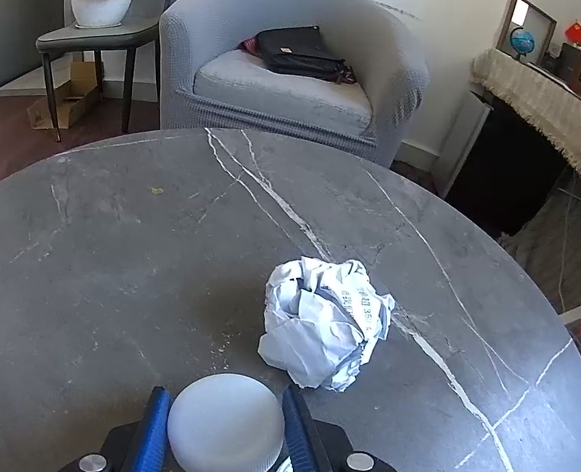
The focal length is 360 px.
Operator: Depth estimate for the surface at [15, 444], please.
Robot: roughly 3.3 inches
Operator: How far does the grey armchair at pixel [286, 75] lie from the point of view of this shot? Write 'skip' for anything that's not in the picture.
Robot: roughly 38.7 inches
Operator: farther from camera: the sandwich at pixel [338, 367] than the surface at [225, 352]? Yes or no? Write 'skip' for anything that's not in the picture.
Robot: skip
